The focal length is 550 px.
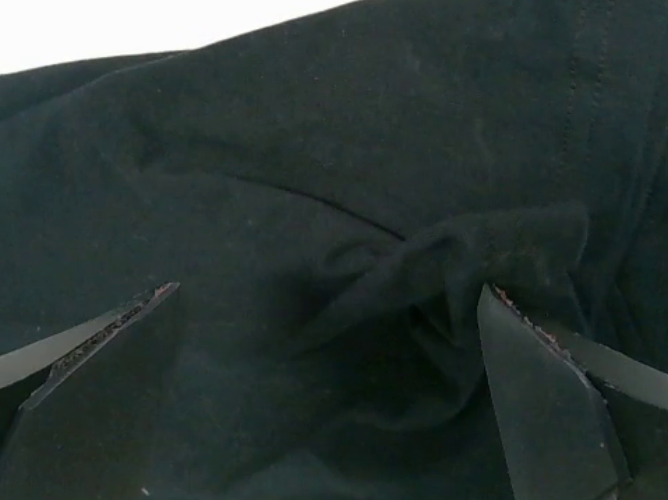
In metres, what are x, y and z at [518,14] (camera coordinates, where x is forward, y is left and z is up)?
(0.146, -0.051, 0.065)

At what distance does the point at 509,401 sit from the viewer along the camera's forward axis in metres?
0.122

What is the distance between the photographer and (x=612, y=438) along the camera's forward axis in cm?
7.4

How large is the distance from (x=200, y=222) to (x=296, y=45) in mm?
67

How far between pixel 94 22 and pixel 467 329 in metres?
0.177

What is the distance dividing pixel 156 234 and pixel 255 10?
85mm

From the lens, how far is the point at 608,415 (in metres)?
0.075

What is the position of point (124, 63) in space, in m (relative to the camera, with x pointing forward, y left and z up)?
(0.192, 0.073, 0.066)

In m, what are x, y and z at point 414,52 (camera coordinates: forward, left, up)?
(0.155, -0.023, 0.057)

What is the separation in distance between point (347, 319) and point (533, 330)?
0.080m

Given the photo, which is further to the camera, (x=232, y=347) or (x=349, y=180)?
(x=232, y=347)

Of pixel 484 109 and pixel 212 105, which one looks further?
pixel 212 105

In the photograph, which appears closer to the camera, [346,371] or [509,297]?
[509,297]

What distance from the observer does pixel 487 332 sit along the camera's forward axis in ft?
0.466

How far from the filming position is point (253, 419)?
20.4 centimetres

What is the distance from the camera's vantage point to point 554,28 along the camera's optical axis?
143mm

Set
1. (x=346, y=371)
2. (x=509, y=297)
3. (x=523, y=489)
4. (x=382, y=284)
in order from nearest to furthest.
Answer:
1. (x=523, y=489)
2. (x=509, y=297)
3. (x=382, y=284)
4. (x=346, y=371)

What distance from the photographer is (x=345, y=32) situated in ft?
0.527

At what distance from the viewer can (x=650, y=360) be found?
0.160 meters

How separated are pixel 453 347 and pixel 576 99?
0.265 feet

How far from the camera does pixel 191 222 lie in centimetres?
19.0

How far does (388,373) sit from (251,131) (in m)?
0.092

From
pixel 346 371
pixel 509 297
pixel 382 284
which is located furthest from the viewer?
pixel 346 371
